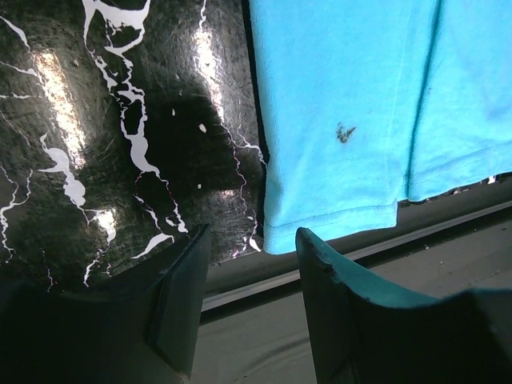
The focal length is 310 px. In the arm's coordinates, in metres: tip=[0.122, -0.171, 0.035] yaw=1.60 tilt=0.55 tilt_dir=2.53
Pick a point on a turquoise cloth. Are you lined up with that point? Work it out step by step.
Turquoise cloth: pixel (413, 74)
Going straight down, the gripper lands at: (236, 209)
Gap right in the image ≈ 0.099 m
Gap up in the image ≈ 0.070 m
Image right, in the arm's axes = (cos(yaw), sin(yaw)) = (cos(1.60), sin(1.60)) = (-0.029, 1.000)
Image up, in the arm's axes = (-sin(yaw), cos(yaw)) = (-1.000, -0.029)
Move = gap right × image right + gap up × image up = 0.099 × (-0.029, 1.000) + 0.070 × (-1.000, -0.029) = (-0.073, 0.097) m
Goal = tip + move = (0.122, -0.171) + (-0.073, 0.097) = (0.049, -0.074) m
Length of the move = √((-0.073)² + 0.097²) = 0.121 m
Lined up (within 0.02 m)? 0.121 ≥ 0.02, so no
